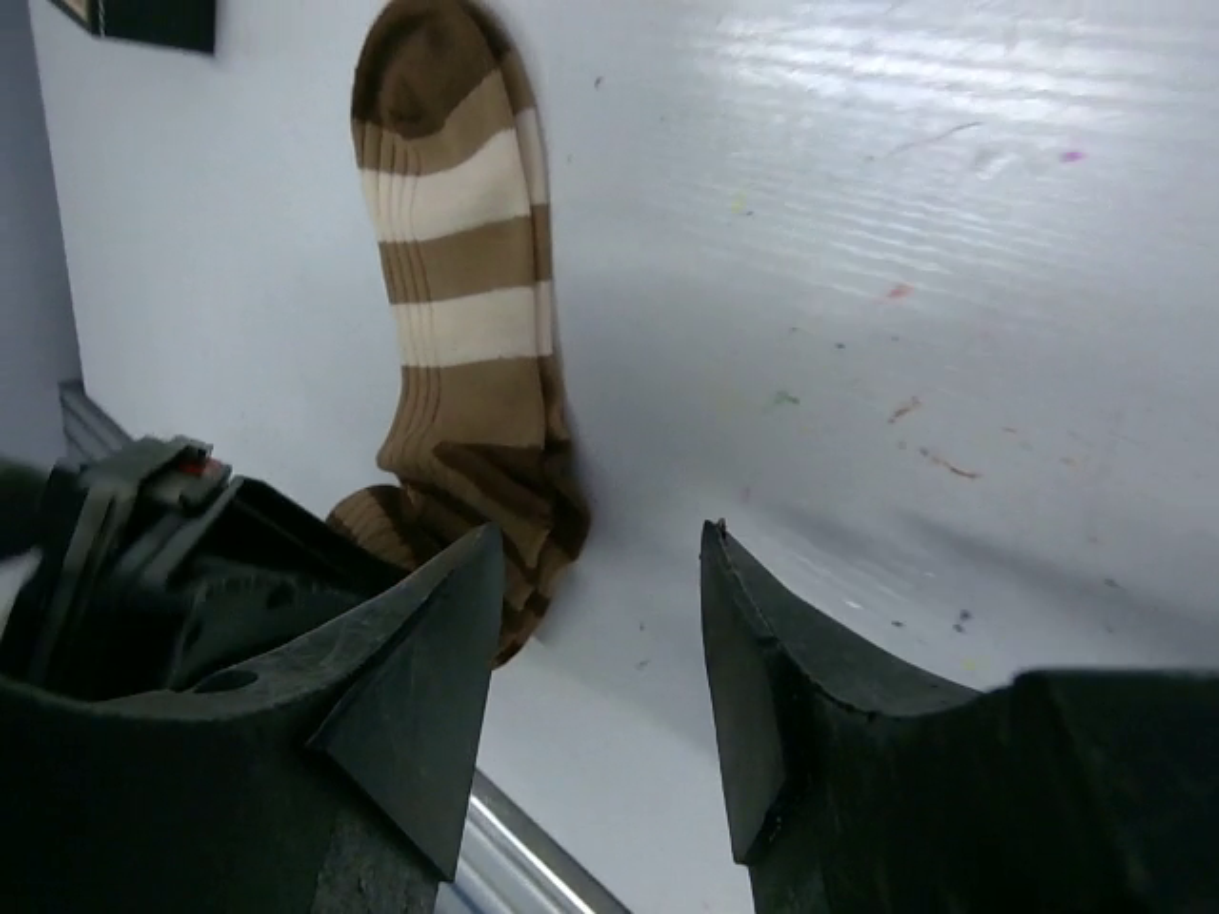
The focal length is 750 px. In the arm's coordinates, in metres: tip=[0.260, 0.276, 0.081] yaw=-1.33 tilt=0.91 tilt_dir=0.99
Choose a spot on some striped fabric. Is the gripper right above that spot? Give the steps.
Striped fabric: pixel (446, 134)
Where the gripper would land: (778, 472)
Gap right in the picture ≈ -0.114 m
Gap up in the picture ≈ 0.094 m
Picture right, in the arm's axes = (cos(yaw), sin(yaw)) = (cos(-1.33), sin(-1.33)) = (0.238, -0.971)
Picture up, in the arm's axes = (-sin(yaw), cos(yaw)) = (0.971, 0.238)
Move = gap right * picture right + gap up * picture up = -0.114 * (0.238, -0.971) + 0.094 * (0.971, 0.238) = (0.064, 0.133) m
Target = tip + move = (0.260, 0.276) + (0.064, 0.133) = (0.324, 0.409) m
Distance to move = sqrt(0.064^2 + 0.133^2) = 0.148 m
Lined up (within 0.02 m)? 0.148 >= 0.02, so no
